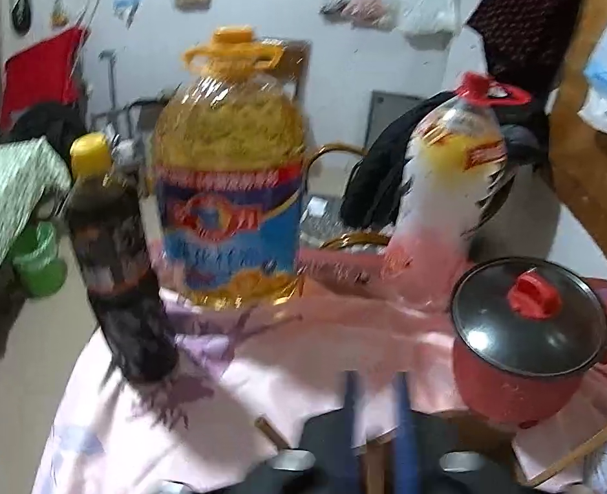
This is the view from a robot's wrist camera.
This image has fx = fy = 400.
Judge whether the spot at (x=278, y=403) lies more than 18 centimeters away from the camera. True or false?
True.
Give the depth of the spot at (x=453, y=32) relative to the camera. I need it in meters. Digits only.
1.95
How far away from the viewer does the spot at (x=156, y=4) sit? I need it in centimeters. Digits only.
198
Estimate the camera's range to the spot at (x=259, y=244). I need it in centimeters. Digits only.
42
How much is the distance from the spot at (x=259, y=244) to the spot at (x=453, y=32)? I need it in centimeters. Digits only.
216
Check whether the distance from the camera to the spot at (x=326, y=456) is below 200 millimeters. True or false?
True.
